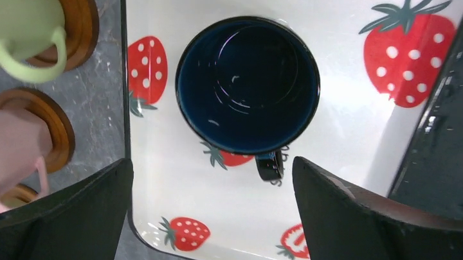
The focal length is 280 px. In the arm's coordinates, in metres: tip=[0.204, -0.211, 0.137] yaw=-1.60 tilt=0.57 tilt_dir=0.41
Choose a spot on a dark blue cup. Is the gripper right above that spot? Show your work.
Dark blue cup: at (249, 78)
Where the gripper would land: (246, 103)
Offset right in the picture ~ 0.001 m
Offset up in the picture ~ 0.023 m
Picture right, in the arm's axes = (cos(yaw), sin(yaw)) = (cos(-1.60), sin(-1.60)) = (-0.029, -1.000)
Picture up, in the arm's axes = (-sin(yaw), cos(yaw)) = (1.000, -0.029)
Move = offset right * picture right + offset up * picture up = 0.001 * (-0.029, -1.000) + 0.023 * (1.000, -0.029) = (0.023, -0.002) m
Goal = tip + move = (0.204, -0.211) + (0.023, -0.002) = (0.227, -0.213) m
Length of the move = sqrt(0.023**2 + (-0.002)**2) = 0.023 m
Lined up (within 0.02 m)? 0.023 >= 0.02, so no
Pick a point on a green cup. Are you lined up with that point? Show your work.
Green cup: at (0, 15)
Where the gripper would land: (246, 103)
Offset right in the picture ~ -0.166 m
Offset up in the picture ~ 0.076 m
Picture right, in the arm's axes = (cos(yaw), sin(yaw)) = (cos(-1.60), sin(-1.60)) = (-0.029, -1.000)
Picture up, in the arm's axes = (-sin(yaw), cos(yaw)) = (1.000, -0.029)
Move = offset right * picture right + offset up * picture up = -0.166 * (-0.029, -1.000) + 0.076 * (1.000, -0.029) = (0.081, 0.164) m
Goal = tip + move = (0.204, -0.211) + (0.081, 0.164) = (0.285, -0.047) m
Length of the move = sqrt(0.081**2 + 0.164**2) = 0.183 m
Lined up (within 0.02 m)? 0.183 >= 0.02, so no
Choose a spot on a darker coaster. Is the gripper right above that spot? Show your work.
Darker coaster: at (25, 98)
Where the gripper would land: (246, 103)
Offset right in the picture ~ -0.251 m
Offset up in the picture ~ -0.010 m
Picture right, in the arm's axes = (cos(yaw), sin(yaw)) = (cos(-1.60), sin(-1.60)) = (-0.029, -1.000)
Picture up, in the arm's axes = (-sin(yaw), cos(yaw)) = (1.000, -0.029)
Move = offset right * picture right + offset up * picture up = -0.251 * (-0.029, -1.000) + (-0.010) * (1.000, -0.029) = (-0.003, 0.251) m
Goal = tip + move = (0.204, -0.211) + (-0.003, 0.251) = (0.201, 0.040) m
Length of the move = sqrt((-0.003)**2 + 0.251**2) = 0.251 m
Lined up (within 0.02 m)? 0.251 >= 0.02, so no
